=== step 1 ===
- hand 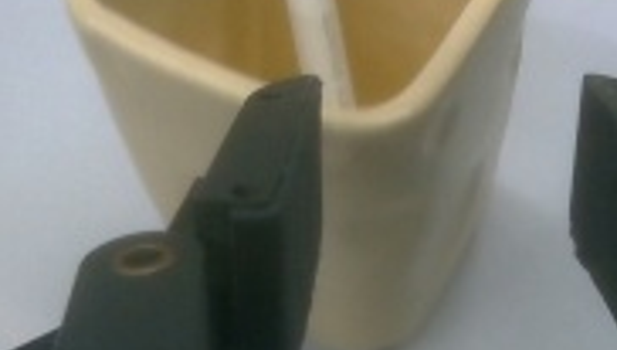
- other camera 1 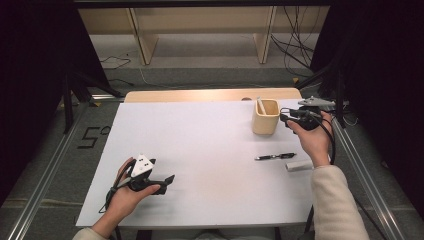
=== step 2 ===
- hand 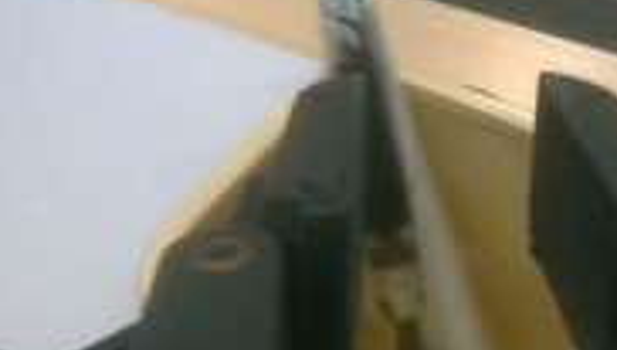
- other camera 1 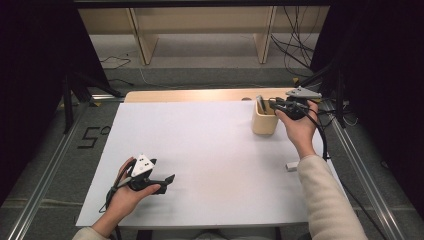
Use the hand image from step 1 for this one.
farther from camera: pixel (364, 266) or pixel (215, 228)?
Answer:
pixel (364, 266)
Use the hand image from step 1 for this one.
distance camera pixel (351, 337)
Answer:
about 204 mm
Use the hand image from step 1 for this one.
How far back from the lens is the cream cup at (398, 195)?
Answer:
about 146 mm
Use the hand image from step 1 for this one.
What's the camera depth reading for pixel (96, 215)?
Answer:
about 254 mm
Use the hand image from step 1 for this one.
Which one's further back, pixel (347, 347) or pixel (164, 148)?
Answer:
pixel (347, 347)
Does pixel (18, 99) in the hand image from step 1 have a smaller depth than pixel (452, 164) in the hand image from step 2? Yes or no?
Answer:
no
